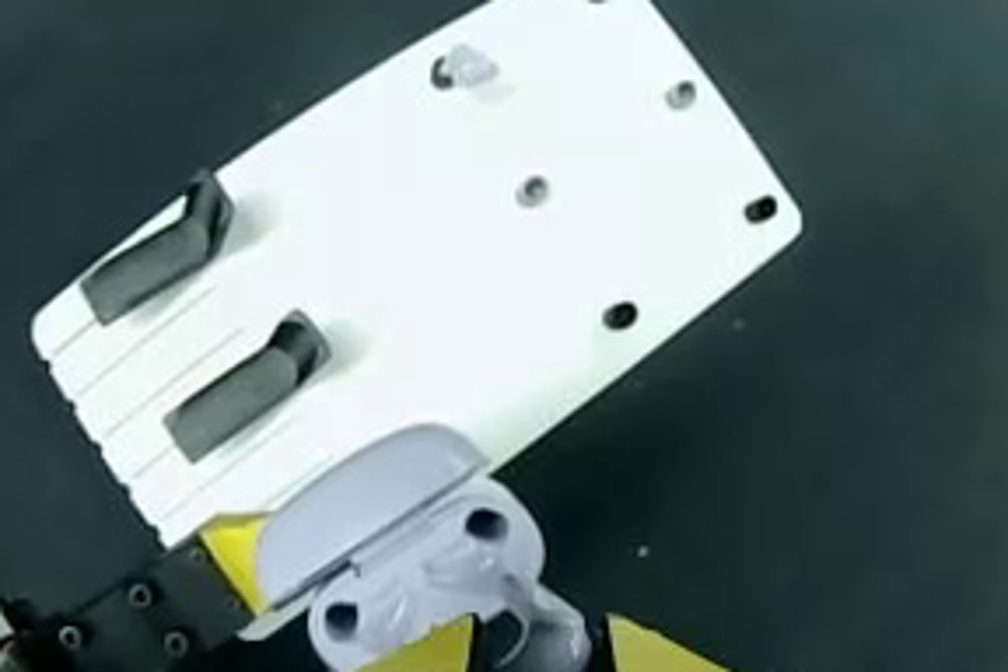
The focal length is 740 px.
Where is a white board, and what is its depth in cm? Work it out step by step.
Position in the image: (463, 232)
Endpoints: (301, 117), (527, 442)
Apparent span = sqrt((527 - 301)^2 + (442 - 117)^2) = 396 px
Real span ≈ 15.8 cm
Depth = focal length * real span / apparent span = 740 * 15.8 / 396 = 29.5 cm
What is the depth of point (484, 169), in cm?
28.7
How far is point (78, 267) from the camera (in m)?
0.260
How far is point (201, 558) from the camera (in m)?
0.127
